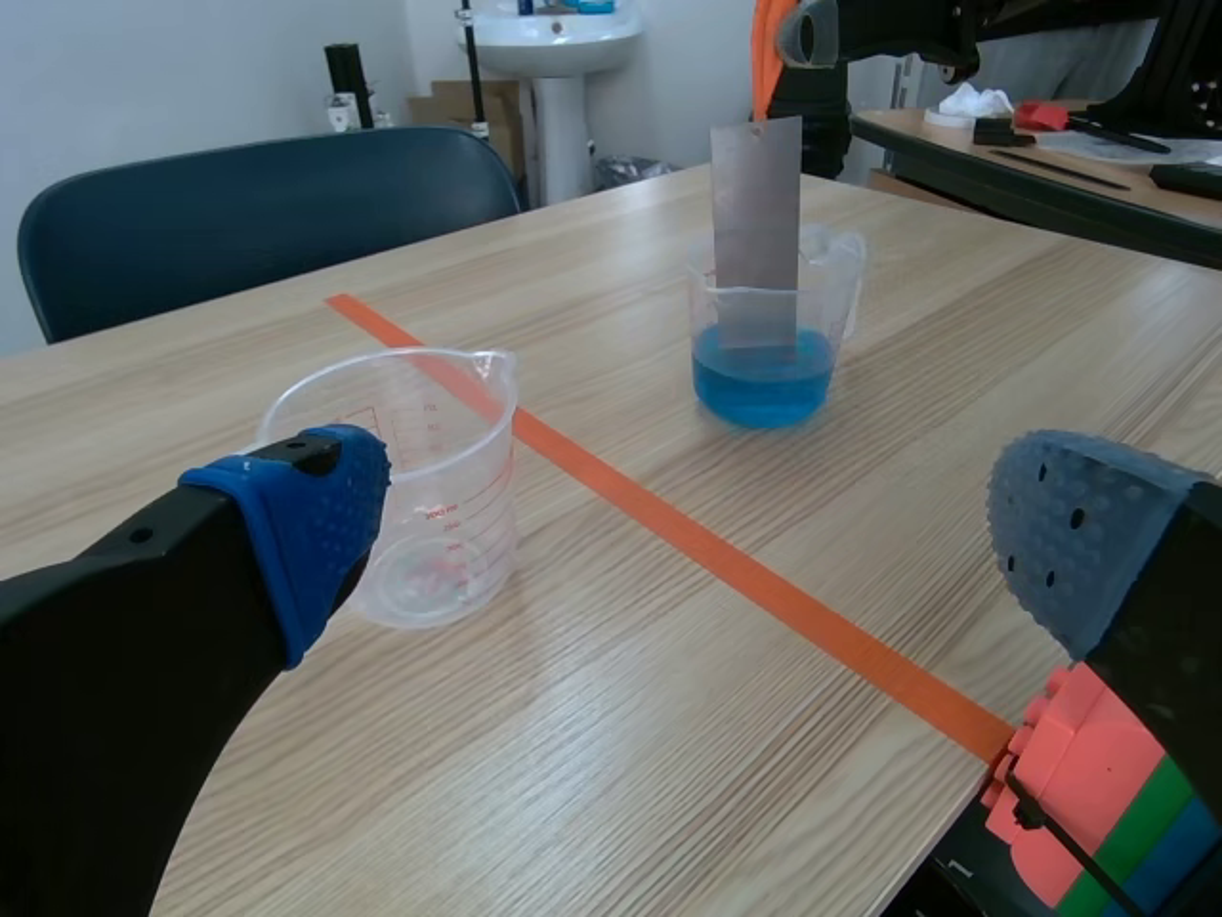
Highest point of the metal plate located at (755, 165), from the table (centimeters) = 14.6
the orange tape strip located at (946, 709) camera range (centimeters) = 26.4
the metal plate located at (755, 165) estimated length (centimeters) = 10.2
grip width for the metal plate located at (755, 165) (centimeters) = 4.1
